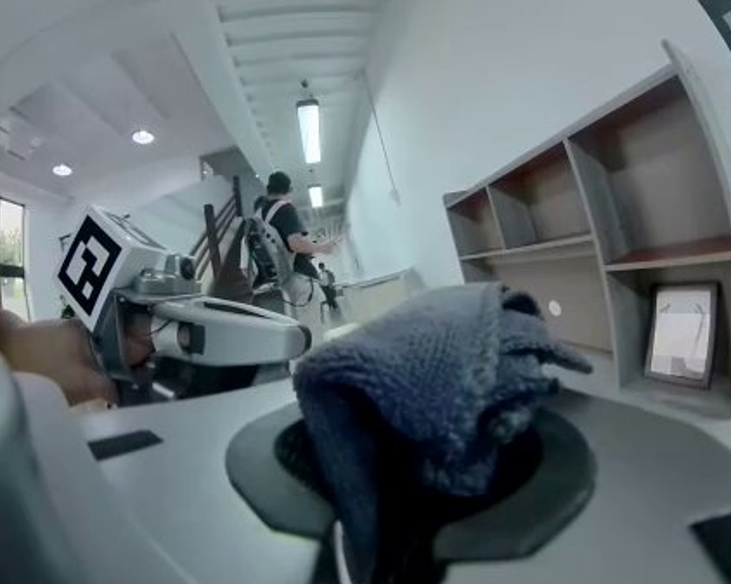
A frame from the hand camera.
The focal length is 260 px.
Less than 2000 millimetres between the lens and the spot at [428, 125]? Yes.
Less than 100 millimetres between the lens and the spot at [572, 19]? No.
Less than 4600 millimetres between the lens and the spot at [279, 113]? Yes.
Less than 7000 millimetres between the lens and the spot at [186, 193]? Yes.
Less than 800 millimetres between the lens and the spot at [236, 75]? No.
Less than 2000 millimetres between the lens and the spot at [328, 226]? No.
